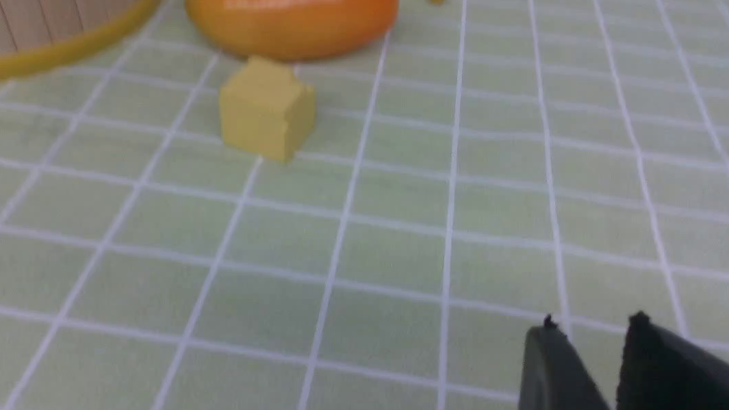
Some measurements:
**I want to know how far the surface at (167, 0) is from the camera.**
about 16.3 inches

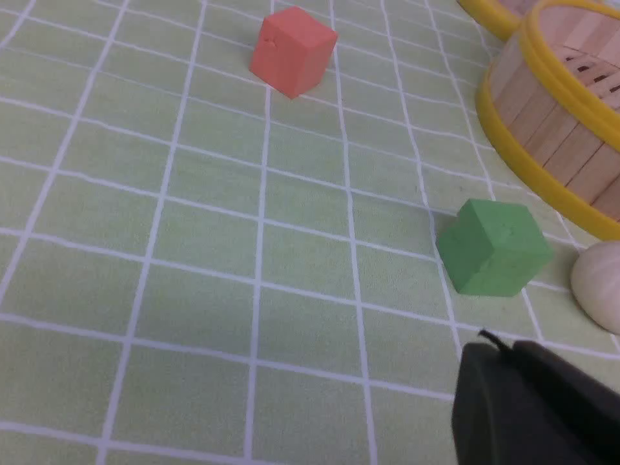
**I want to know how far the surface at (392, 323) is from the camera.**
about 10.7 inches

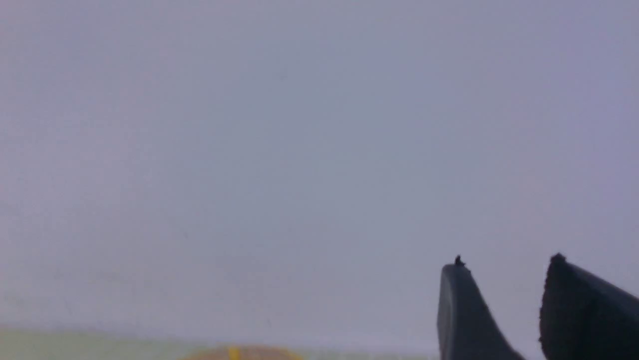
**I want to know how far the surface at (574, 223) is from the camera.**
about 21.1 inches

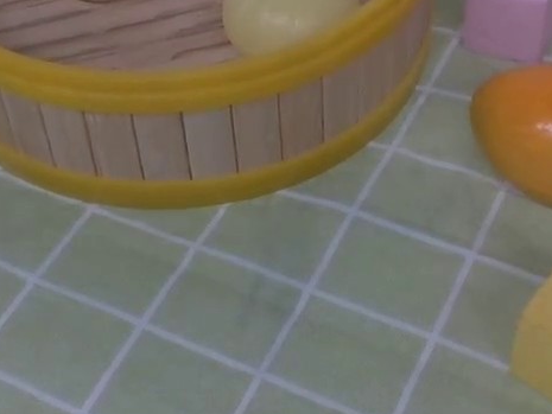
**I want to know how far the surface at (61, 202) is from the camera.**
about 17.0 inches

